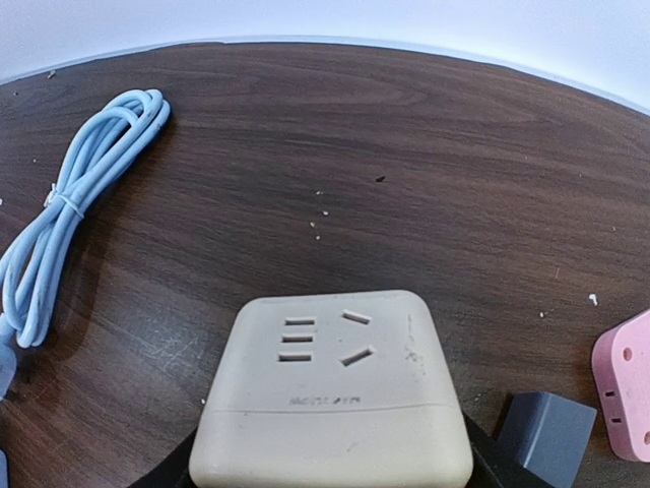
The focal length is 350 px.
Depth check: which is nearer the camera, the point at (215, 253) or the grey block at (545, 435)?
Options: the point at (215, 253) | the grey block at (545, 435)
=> the grey block at (545, 435)
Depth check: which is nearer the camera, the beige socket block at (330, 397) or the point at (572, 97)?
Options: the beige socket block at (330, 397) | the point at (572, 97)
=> the beige socket block at (330, 397)
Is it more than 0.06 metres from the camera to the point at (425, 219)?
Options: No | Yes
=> Yes
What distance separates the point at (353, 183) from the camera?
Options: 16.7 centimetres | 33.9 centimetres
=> 16.7 centimetres
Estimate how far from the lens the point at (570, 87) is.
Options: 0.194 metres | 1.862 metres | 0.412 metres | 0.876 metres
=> 0.194 metres
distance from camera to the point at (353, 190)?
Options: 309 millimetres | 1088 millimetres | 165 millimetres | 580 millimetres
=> 165 millimetres
